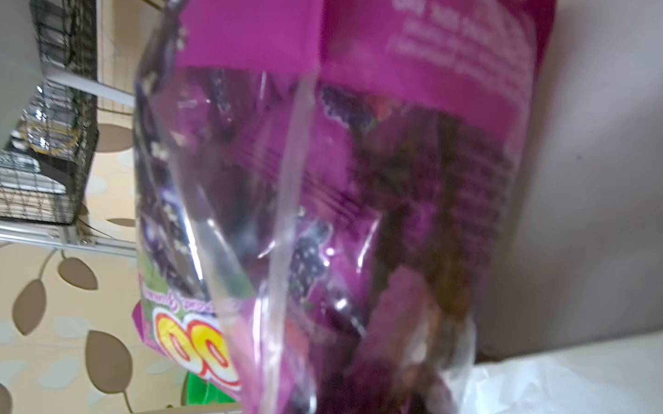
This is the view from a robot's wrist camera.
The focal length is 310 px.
Is the surface at (60, 58) nearer the camera than the surface at (99, 246) is?
Answer: yes
How far is the surface at (571, 393) from where the picture was taken? Roughly is fine.
Answer: The distance between the lens and the surface at (571, 393) is 0.12 meters.
How far does the camera sit from the surface at (76, 205)? Roughly is fine.
Answer: From the viewpoint of this photo, the surface at (76, 205) is 0.43 meters away.
Tell me how far it is between the surface at (99, 246) and the surface at (76, 205). Roughly is fine.
Answer: The direct distance between the surface at (99, 246) and the surface at (76, 205) works out to 0.51 meters.
